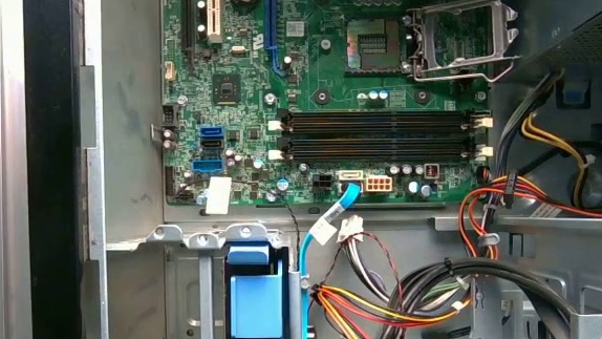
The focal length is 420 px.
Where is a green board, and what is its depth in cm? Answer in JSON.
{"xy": [320, 26], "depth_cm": 30.7}
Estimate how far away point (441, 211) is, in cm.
31.9
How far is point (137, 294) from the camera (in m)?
0.267
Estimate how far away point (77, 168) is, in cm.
15.7
